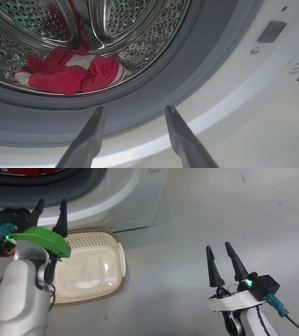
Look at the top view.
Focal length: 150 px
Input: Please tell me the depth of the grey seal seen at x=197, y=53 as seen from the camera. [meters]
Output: 0.137 m.
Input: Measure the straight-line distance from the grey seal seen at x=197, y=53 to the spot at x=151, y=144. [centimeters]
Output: 13.9 cm.
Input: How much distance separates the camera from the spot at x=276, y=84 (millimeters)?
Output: 172 mm.
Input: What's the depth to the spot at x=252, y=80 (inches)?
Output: 6.8 in.
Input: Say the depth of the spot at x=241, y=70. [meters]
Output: 0.157 m.
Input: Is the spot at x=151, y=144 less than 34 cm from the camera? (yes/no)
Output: Yes.
